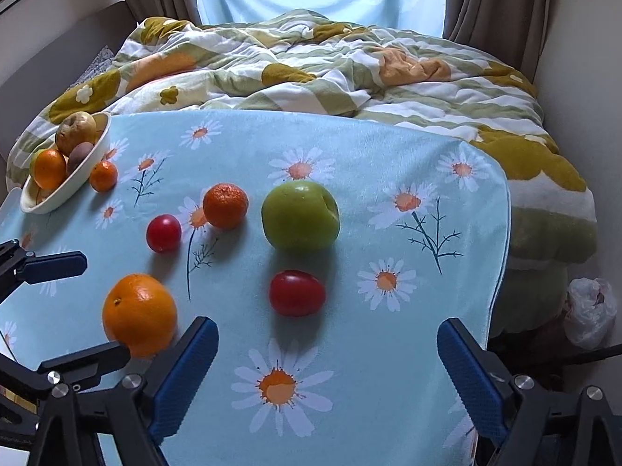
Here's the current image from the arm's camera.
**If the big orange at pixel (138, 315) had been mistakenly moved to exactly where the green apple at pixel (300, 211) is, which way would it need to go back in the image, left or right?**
left

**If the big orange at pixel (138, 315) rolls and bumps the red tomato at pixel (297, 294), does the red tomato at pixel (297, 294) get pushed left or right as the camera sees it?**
right

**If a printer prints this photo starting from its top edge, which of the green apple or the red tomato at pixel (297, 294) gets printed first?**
the green apple

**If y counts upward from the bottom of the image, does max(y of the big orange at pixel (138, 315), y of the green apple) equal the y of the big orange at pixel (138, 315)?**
no

